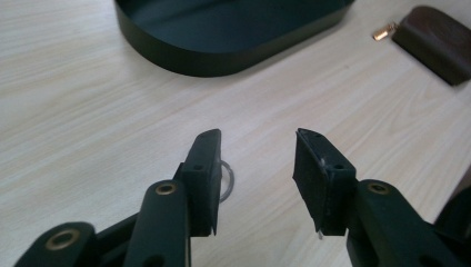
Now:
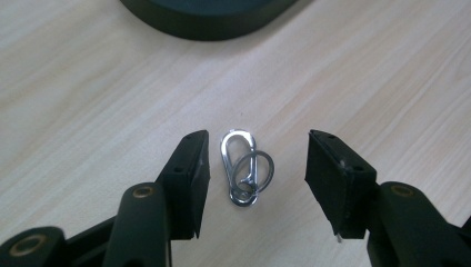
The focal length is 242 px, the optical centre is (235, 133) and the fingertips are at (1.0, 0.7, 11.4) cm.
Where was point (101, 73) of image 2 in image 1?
[94, 85]
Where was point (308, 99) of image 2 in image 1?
[269, 130]
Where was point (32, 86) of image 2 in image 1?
[28, 85]
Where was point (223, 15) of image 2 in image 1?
[205, 52]
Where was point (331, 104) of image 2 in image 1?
[289, 136]
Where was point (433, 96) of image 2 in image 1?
[374, 142]
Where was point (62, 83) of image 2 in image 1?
[56, 87]
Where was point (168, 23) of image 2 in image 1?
[161, 56]
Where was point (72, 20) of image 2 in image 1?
[81, 44]
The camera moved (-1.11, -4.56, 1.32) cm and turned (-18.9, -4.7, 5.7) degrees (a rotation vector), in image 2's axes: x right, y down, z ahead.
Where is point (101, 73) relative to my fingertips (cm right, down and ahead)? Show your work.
Same point in image 1: (94, 85)
Lens distortion: small
Corrected for the turn = (94, 85) rotated by (18.9, 4.7, -5.7) degrees = (96, 13)
Disparity in y = 13 - 73 = -60 px
Pixels from centre = 13 - 133 = -120 px
Depth = (focal length · move down - pixels from centre · move ahead) / disparity = (242 · (-4.56) - (-120) · 1.32) / (-60) = (-1103.52 - (-158.4)) / (-60) = -945.12 / (-60) = 15.8 cm
Right of the camera = (x - centre x) · depth / focal length = (101 - 235) · 15.8 / 242 = -8.7 cm
Down from the camera = (y - centre y) · depth / focal length = (73 - 133) · 15.8 / 242 = -3.9 cm
From the fingertips = (right, down, depth) - fingertips = (-8.7, -3.9, 15.8) - (1.0, 0.7, 11.4) = (-9.7, -4.6, 4.4) cm
Between the fingers? no
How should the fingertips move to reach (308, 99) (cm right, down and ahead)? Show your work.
Same point in image 1: (269, 130)
Lens distortion: small
Corrected for the turn = (269, 130) rotated by (18.9, 4.7, -5.7) degrees = (288, 41)
Disparity in y = 41 - 99 = -58 px
Pixels from centre = 41 - 133 = -92 px
Depth = (focal length · move down - pixels from centre · move ahead) / disparity = (242 · (-4.56) - (-92) · 1.32) / (-58) = (-1103.52 - (-121.44)) / (-58) = -982.08 / (-58) = 16.9 cm
Right of the camera = (x - centre x) · depth / focal length = (308 - 235) · 16.9 / 242 = 5.1 cm
Down from the camera = (y - centre y) · depth / focal length = (99 - 133) · 16.9 / 242 = -2.4 cm
From the fingertips = (right, down, depth) - fingertips = (5.1, -2.4, 16.9) - (1.0, 0.7, 11.4) = (4.1, -3.1, 5.5) cm
Between the fingers? no
